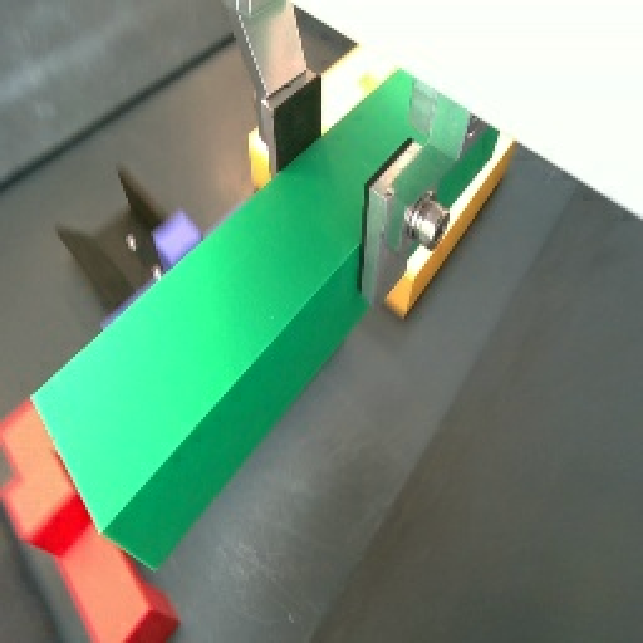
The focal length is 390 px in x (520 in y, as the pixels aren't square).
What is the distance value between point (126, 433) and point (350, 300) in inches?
2.93

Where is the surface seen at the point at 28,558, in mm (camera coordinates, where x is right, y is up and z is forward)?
(-229, -143, 311)

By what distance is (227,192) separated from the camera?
19.45 inches

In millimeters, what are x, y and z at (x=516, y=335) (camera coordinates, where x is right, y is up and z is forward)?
(191, -10, 369)

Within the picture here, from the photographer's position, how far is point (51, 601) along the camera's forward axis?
29.8 cm

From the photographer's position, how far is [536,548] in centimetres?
22.5

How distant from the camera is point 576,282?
0.363 m

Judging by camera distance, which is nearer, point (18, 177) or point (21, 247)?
point (21, 247)

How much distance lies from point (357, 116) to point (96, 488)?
131 mm

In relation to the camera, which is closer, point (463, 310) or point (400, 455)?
point (400, 455)

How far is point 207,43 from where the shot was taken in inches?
24.66

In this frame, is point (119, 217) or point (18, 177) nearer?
point (119, 217)

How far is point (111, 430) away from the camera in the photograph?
98 millimetres

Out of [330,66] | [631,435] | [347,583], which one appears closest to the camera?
[631,435]

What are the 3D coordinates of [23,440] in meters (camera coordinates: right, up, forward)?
(-0.212, -0.066, 0.283)

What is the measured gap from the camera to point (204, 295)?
0.381 ft

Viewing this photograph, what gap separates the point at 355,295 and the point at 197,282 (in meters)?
0.052

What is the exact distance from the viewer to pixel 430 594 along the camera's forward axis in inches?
9.71

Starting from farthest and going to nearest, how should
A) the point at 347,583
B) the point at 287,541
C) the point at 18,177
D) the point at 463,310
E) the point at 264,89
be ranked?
1. the point at 18,177
2. the point at 463,310
3. the point at 287,541
4. the point at 347,583
5. the point at 264,89

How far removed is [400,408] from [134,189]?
1.087 ft

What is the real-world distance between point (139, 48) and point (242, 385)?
2.009ft

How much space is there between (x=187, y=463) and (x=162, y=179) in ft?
1.527

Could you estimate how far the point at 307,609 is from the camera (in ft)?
0.972
